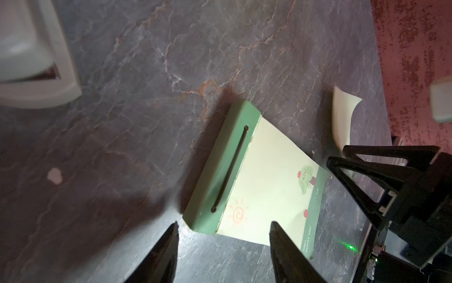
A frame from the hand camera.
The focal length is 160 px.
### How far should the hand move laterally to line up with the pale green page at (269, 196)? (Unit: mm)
From here, 39 millimeters right.

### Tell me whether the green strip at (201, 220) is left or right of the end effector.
Should be left.

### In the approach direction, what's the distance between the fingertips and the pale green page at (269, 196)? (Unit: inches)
1.6 inches along the approach axis.

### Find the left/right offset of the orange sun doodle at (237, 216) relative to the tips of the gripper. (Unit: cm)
Around 1.0 centimeters right.

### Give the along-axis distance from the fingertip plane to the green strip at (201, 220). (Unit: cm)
The green strip at (201, 220): 0.9 centimeters.

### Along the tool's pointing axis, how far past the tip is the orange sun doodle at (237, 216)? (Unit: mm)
Still 22 millimeters.

